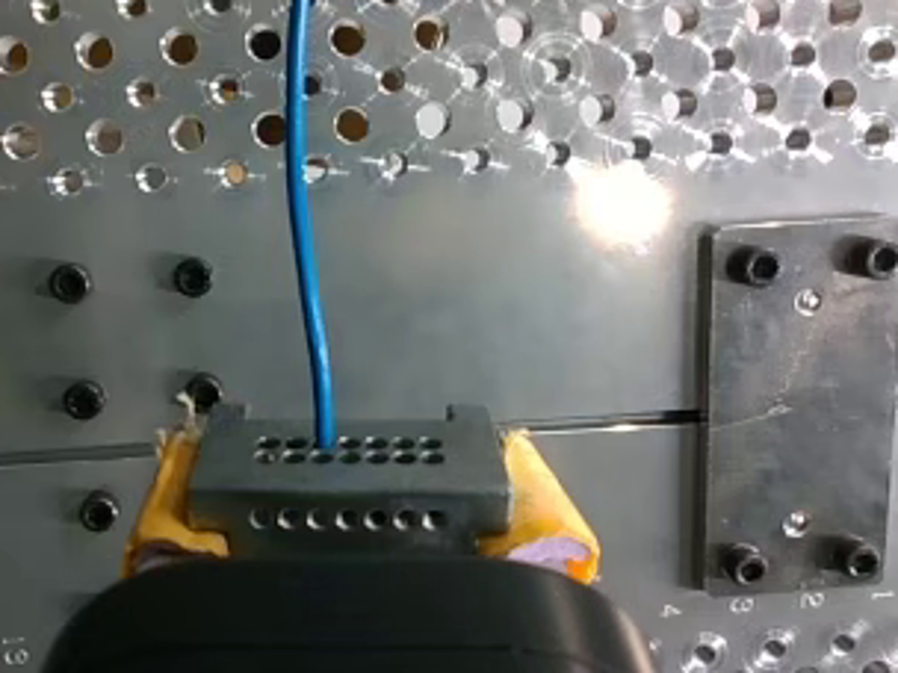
Give me a length estimate for the small bolted metal plate. Give it in mm.
about 99 mm
How wide is the small bolted metal plate, for grasping purposes, in mm?
about 50 mm
From the camera, how far is the grey connector, in mm?
about 113 mm
Measure the small bolted metal plate at pixel (801, 408) to the grey connector at pixel (355, 476), straight line. Give it in mm.
about 167 mm
